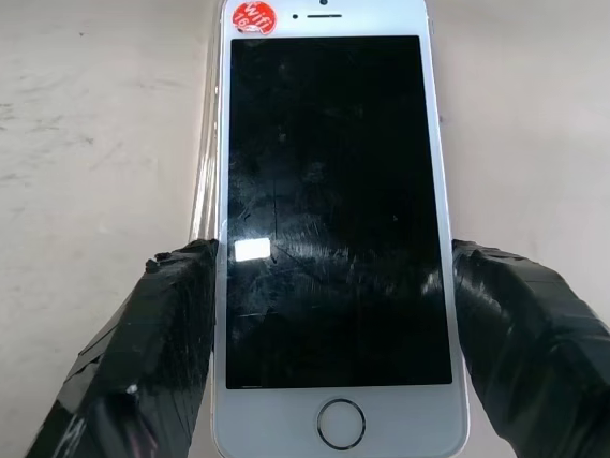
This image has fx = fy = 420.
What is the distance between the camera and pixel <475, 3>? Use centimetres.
About 12.9 centimetres.
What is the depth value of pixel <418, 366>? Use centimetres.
Pixel <418, 366> sits about 9.2 centimetres away.
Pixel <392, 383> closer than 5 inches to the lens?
Yes
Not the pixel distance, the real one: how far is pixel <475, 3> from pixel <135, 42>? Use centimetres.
Just about 10.2 centimetres.
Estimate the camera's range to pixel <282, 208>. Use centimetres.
Estimated at 10.0 centimetres.
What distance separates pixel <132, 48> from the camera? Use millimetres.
114 millimetres.
